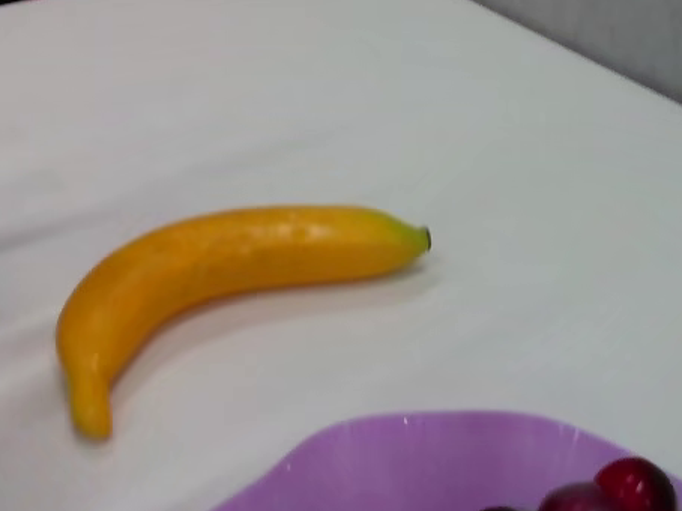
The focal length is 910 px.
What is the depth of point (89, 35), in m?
0.669
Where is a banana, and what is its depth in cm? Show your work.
Pixel: (196, 260)
Opposite edges: (64, 371), (348, 207)
Size in pixels = sqrt((348 - 64)^2 + (371 - 207)^2) = 328 px
Real size ≈ 15.4 cm
Distance = focal length * real size / size in pixels = 910 * 15.4 / 328 = 42.7 cm
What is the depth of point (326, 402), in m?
0.401
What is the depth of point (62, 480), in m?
0.358
